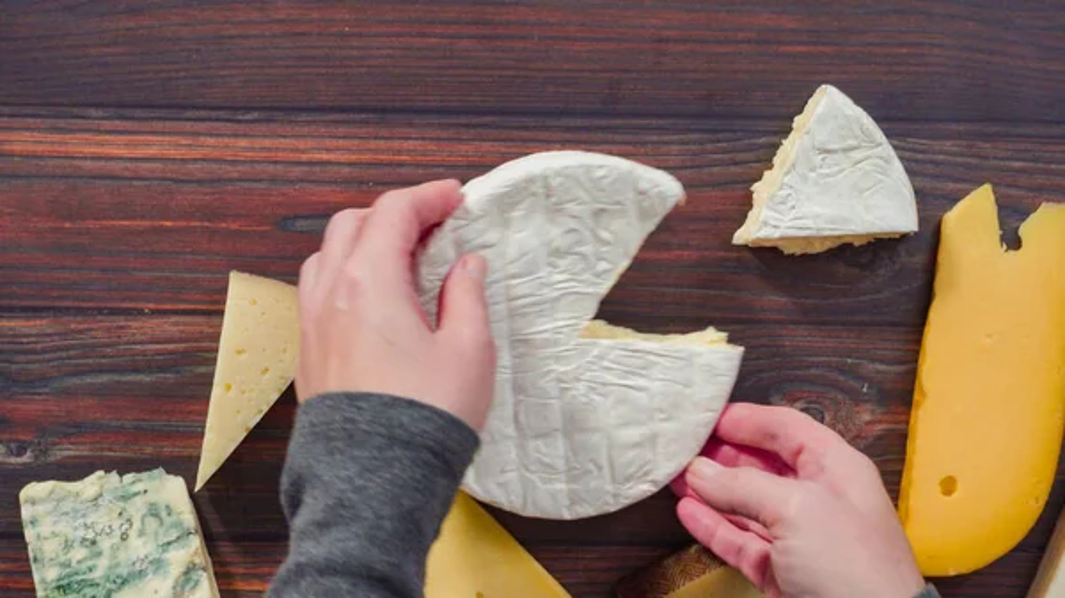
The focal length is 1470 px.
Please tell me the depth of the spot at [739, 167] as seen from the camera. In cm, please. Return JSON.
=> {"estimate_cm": 68.2}
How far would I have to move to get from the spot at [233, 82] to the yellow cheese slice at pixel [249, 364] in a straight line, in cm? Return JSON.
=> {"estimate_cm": 12.9}
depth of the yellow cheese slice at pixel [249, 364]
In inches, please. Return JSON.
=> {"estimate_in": 26.2}
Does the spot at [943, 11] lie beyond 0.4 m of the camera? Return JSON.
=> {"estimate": true}
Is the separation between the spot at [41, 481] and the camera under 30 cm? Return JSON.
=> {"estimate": false}
